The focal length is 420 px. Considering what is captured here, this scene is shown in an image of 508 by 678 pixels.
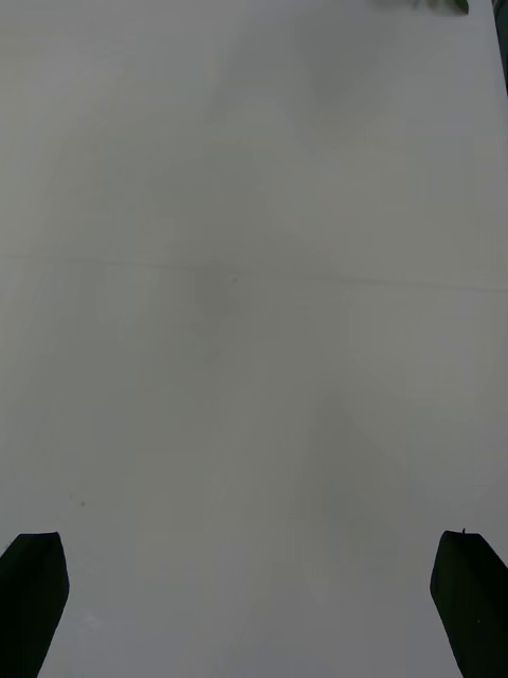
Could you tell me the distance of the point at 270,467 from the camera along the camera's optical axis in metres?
0.252

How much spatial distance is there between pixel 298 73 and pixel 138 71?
0.496 ft

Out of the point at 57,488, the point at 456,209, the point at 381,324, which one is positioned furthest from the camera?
the point at 456,209

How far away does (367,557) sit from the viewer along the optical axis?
0.763ft

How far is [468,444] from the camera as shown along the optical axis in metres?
0.253

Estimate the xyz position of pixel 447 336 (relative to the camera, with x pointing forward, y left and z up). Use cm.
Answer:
(27.9, -13.2, 0.2)

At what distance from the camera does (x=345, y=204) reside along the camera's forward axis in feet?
1.054

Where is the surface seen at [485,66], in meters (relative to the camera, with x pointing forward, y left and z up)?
(0.374, -0.213, 0.249)

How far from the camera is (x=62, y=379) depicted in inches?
10.94

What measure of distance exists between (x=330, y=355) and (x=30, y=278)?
0.746 ft

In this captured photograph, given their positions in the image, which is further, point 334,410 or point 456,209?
point 456,209

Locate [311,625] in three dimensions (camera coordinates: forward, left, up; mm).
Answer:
(222, -32, -155)

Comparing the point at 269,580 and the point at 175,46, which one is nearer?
the point at 269,580

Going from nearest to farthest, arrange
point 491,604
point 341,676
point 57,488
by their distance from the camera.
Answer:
point 491,604, point 341,676, point 57,488

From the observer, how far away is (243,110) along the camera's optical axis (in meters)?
0.363

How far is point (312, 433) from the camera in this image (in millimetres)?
259

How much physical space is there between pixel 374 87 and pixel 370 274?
0.637 ft

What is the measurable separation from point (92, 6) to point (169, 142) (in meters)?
0.215

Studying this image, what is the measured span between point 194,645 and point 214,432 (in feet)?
0.373

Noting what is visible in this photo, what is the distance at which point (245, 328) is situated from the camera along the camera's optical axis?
0.939 feet

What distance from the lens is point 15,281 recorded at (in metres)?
0.308

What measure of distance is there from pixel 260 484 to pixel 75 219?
24.5 centimetres

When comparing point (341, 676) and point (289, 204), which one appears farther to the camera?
point (289, 204)
